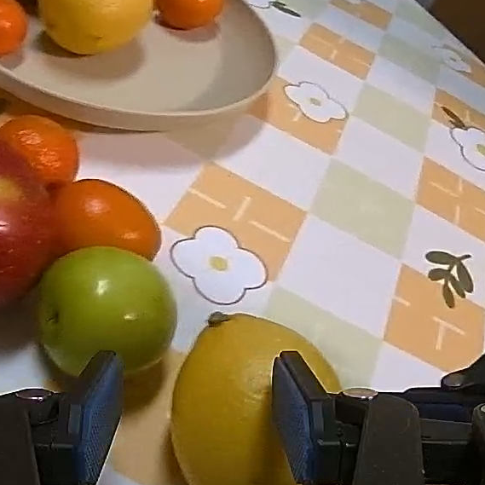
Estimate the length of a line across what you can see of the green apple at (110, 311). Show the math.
Actual span: about 4.6 cm
Endpoints: (34, 311), (176, 311)
Span in pixels = 176 - 34 = 142 px
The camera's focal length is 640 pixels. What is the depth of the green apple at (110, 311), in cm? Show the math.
Depth = focal length * actual span / span in pixels = 640 * 4.6 / 142 = 20.7 cm
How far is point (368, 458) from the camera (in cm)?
8.5
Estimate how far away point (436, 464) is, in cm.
9.7
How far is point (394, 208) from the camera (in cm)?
34.6
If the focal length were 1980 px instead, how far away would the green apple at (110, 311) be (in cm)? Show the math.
Depth = focal length * actual span / span in pixels = 1980 * 4.6 / 142 = 64.1 cm
